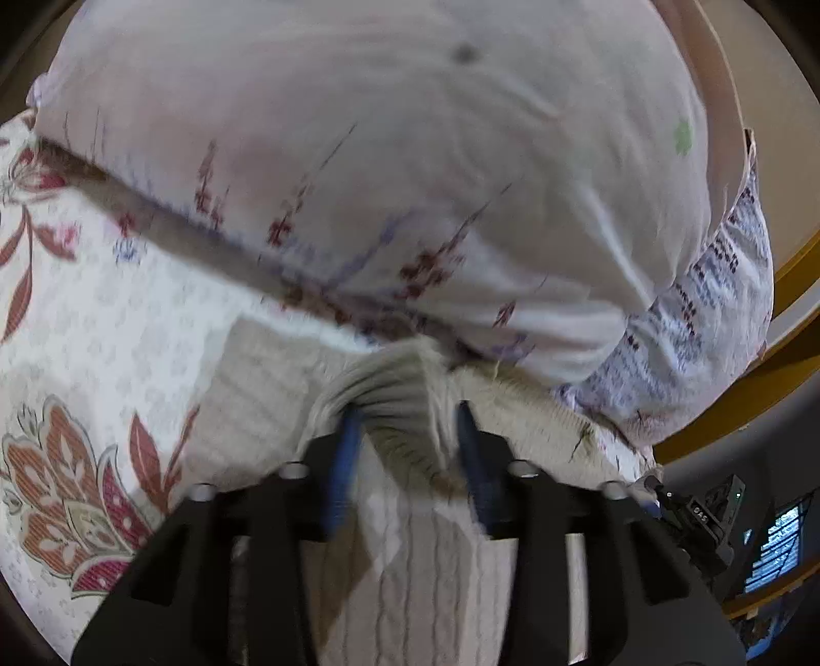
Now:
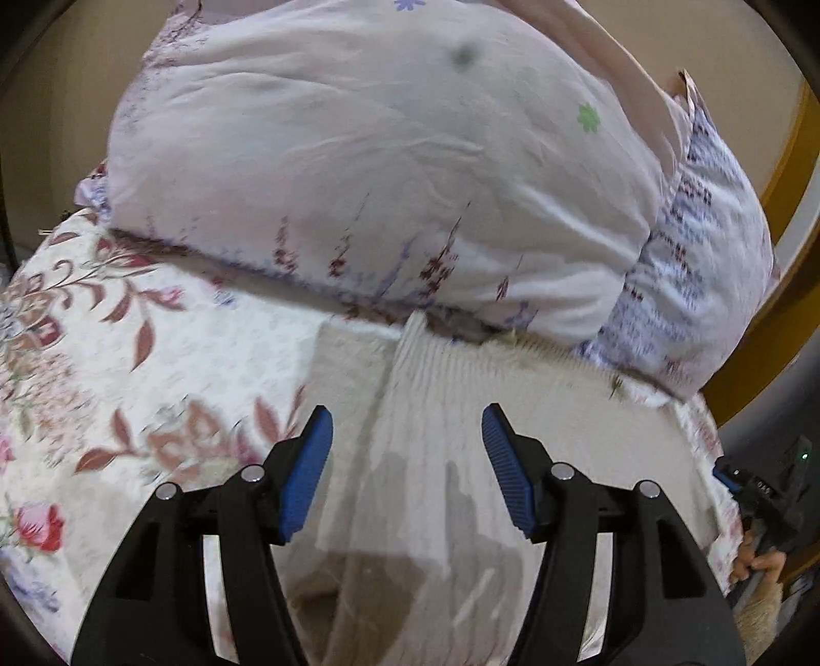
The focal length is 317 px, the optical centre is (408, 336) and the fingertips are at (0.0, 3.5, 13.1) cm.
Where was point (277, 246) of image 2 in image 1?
[199, 184]
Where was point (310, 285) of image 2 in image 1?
[244, 249]
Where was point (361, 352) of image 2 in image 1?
[288, 374]
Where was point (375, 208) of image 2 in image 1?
[359, 152]
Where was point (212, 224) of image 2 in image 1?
[123, 139]
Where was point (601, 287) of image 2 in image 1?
[611, 333]
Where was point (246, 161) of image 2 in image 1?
[185, 49]
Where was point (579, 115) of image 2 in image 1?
[677, 128]
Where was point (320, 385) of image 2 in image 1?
[217, 420]
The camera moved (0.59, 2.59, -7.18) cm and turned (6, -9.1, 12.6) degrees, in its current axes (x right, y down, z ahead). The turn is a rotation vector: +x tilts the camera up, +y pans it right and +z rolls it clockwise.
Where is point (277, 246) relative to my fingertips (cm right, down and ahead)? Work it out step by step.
In image 1: (199, 184)
Lens distortion: too large to triangulate
Depth ~ 19.1 cm
Right of the camera ~ -8.7 cm
Down from the camera ~ -5.9 cm
Offset = (right, down, depth) - fingertips = (-8.7, -5.9, 19.1) - (0.0, 3.5, 13.1) = (-8.7, -9.4, 6.0) cm
Between the fingers? no
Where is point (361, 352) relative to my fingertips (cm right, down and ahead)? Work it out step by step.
In image 1: (288, 374)
Lens distortion: small
Corrected for the turn = (288, 374) rotated by (-6, 9.1, -12.6) degrees = (355, 425)
Parallax in y = 425 - 352 = 73 px
Pixels from centre = 425 - 336 = 89 px
Depth = (focal length * move down - pixels from centre * move ahead) / parallax = (317 * 2.59 - 89 * (-7.18)) / 73 = (821.03 - (-639.02)) / 73 = 1460.05 / 73 = 20.0 cm
Right of the camera = (x - centre x) * depth / focal length = (361 - 408) * 20.0 / 317 = -3.0 cm
Down from the camera = (y - centre y) * depth / focal length = (352 - 336) * 20.0 / 317 = 1.0 cm
Offset = (right, down, depth) - fingertips = (-3.0, 1.0, 20.0) - (0.0, 3.5, 13.1) = (-3.0, -2.5, 6.9) cm
Between the fingers? no
